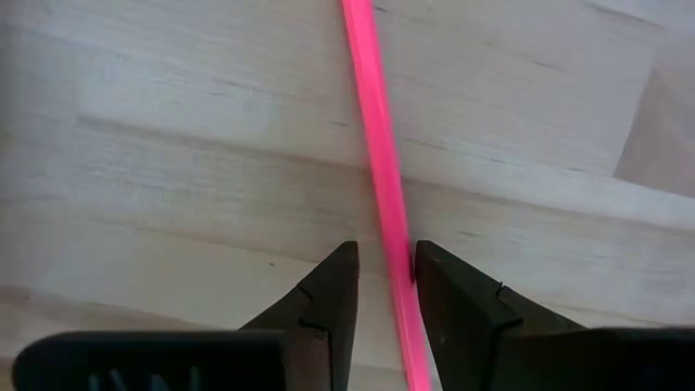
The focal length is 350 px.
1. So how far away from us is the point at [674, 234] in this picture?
11.6 cm
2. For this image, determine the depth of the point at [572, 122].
10.5 cm
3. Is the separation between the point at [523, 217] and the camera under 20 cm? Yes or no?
Yes
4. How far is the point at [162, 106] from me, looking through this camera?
9.3 cm
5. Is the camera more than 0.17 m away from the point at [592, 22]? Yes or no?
No
